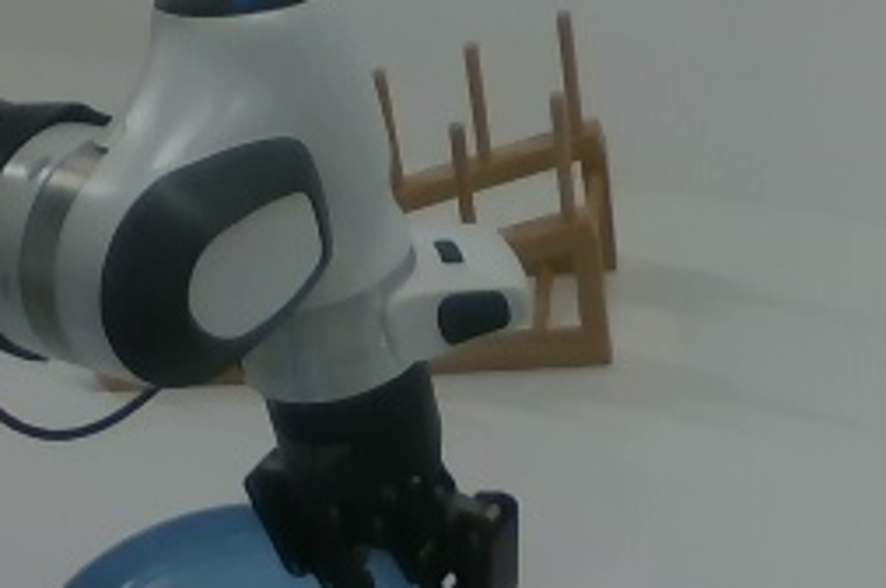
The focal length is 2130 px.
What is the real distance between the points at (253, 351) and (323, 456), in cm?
6.0
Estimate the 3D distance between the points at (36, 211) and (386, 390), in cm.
19.0
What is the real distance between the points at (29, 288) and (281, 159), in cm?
10.7
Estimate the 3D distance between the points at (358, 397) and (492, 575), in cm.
10.3
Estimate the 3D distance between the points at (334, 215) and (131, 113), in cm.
9.7
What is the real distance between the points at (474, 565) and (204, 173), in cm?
24.8
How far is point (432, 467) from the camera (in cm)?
94.3
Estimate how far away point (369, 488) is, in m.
0.927
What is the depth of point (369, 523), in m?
0.957
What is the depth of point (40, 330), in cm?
81.1
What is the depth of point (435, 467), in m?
0.945
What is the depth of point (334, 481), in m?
0.927
